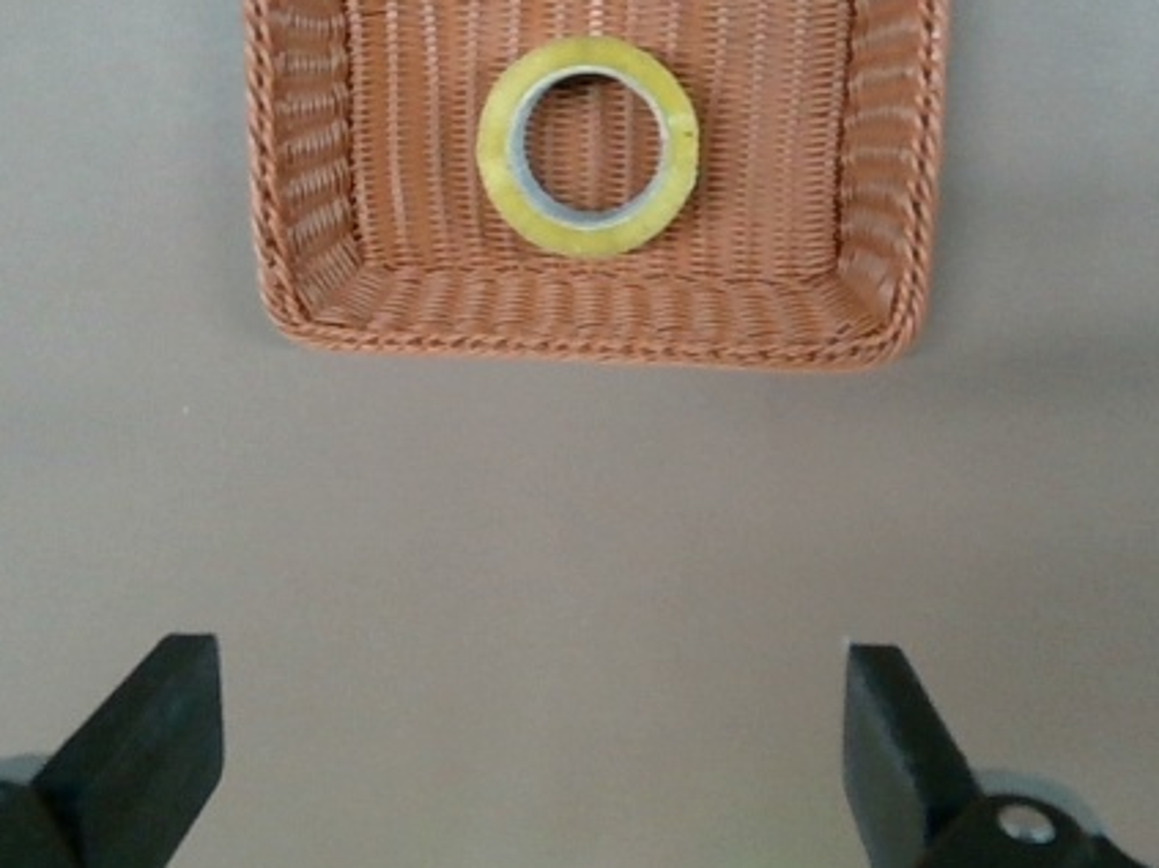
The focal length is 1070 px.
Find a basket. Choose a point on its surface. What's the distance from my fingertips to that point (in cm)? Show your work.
Where the fingertips would meet: pixel (536, 703), depth ≈ 16.4 cm
Basket: pixel (278, 99), depth ≈ 54.3 cm
Ahead = object depth − fingertip depth = 54.3 − 16.4 = 37.9 cm
Right of the fingertips ≈ -15.6 cm
Down from the fingertips ≈ -16.6 cm
Distance = √(ahead² + right² + down²) = √(37.9² + (-15.6)² + (-16.6)²) = 44.2 cm
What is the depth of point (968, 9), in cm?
56.6
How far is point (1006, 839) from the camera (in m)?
0.103
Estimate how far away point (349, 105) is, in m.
0.592
